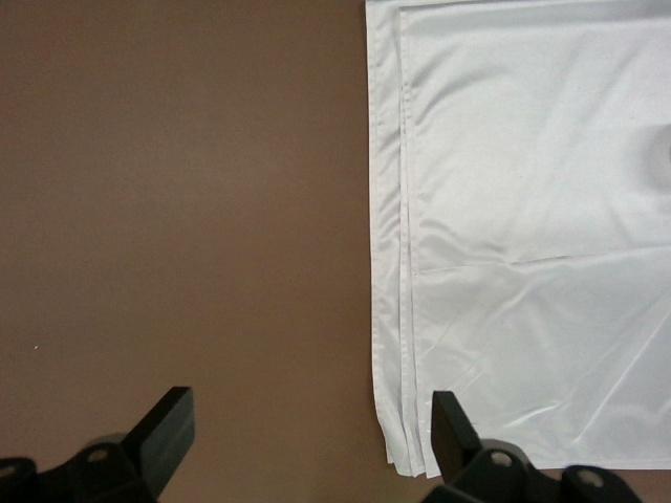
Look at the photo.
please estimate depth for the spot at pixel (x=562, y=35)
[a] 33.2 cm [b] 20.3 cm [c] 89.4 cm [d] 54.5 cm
d

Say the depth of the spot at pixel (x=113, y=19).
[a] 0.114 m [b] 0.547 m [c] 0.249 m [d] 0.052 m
b

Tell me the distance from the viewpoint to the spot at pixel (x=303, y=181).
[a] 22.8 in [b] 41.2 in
a

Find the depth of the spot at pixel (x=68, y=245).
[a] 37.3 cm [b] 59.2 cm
b

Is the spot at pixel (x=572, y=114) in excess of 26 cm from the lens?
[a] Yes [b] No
a

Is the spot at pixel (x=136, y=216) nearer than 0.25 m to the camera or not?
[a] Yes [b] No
b

